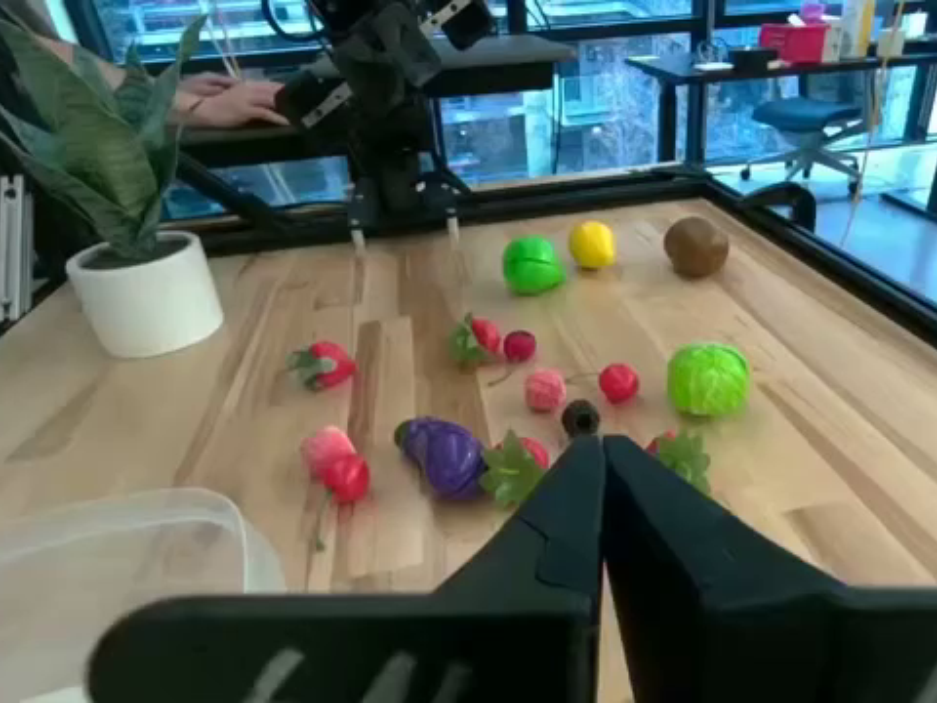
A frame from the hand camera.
- The green ball at [711, 377], left of the hand or right of it?
- Right.
- Is the glossy purple eggplant rightward of where the gripper currently is? Yes or no?
- No.
- what depth is the glossy purple eggplant at
- Approx. 34.4 centimeters.
- How far is the green ball at [711, 377] beyond where the jaws currently end, along the gripper axis?
- Approx. 24.9 centimeters.
